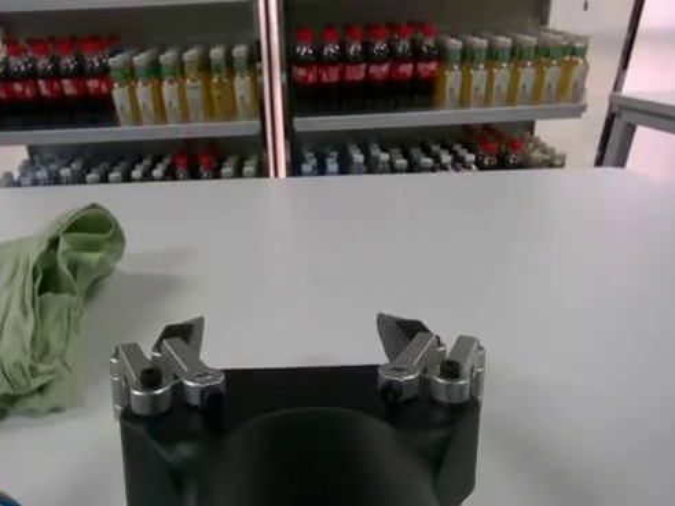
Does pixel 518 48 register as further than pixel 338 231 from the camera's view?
Yes

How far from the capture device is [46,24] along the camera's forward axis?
1.47 meters

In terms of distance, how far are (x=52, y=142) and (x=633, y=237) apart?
148.1 cm

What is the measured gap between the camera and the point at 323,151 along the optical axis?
160.5 cm

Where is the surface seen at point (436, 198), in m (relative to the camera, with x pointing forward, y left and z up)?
(0.541, -0.114, 0.063)

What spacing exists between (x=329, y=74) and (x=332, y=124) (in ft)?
0.47

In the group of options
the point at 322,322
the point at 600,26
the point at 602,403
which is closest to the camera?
the point at 602,403

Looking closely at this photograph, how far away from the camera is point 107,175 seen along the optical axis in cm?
146.5

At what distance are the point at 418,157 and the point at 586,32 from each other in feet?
2.29

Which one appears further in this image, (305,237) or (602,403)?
(305,237)

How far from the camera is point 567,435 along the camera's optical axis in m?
0.24

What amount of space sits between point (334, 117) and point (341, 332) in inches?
44.91

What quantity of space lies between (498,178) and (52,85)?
130.8cm

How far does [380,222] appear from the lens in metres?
0.48

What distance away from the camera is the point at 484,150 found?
150.0cm

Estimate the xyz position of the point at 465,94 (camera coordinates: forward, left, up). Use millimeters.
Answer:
(1404, -380, 476)

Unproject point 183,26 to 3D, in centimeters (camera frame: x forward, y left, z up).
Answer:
(151.8, 52.6, 77.0)

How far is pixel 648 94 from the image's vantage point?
1.24 meters

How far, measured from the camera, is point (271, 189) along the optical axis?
58.2cm

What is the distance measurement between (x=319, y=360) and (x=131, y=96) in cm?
130.6

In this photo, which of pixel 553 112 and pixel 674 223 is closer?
pixel 674 223

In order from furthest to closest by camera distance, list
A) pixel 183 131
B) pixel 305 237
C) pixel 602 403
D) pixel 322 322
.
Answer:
pixel 183 131 → pixel 305 237 → pixel 322 322 → pixel 602 403

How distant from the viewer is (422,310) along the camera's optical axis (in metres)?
0.34
